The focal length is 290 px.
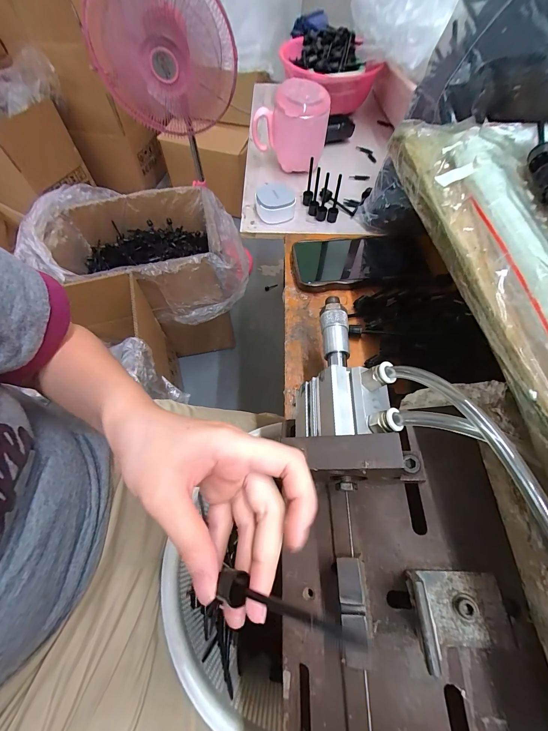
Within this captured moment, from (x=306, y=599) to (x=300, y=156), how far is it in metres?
0.546

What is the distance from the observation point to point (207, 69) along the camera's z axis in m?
0.791

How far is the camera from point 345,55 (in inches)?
20.06

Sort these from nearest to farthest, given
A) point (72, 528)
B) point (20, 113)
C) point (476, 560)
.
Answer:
point (476, 560) < point (72, 528) < point (20, 113)

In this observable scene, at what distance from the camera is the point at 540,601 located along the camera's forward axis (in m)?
0.179

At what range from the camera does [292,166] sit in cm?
47.1

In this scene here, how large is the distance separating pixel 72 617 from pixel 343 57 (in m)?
0.890

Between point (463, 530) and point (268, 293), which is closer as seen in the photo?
point (463, 530)

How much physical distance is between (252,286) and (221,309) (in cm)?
50.2

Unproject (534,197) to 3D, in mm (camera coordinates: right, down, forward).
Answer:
(178, -114, 200)

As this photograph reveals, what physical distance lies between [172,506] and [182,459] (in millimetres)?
24

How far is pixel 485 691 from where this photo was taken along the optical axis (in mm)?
159

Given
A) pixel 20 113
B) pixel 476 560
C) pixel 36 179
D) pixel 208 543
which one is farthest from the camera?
pixel 36 179

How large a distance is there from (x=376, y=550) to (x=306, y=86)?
55.8 cm

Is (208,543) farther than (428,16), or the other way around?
(428,16)

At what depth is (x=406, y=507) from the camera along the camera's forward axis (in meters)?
0.209

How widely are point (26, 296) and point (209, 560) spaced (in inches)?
9.31

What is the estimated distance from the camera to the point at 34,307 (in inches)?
9.23

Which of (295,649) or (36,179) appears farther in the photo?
(36,179)

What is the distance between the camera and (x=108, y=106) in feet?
4.192

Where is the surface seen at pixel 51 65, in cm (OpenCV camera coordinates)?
(-88.6, -119.4, 116.7)

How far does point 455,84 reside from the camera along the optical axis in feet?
0.922

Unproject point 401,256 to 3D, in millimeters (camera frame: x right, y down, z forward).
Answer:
(193, -165, 443)
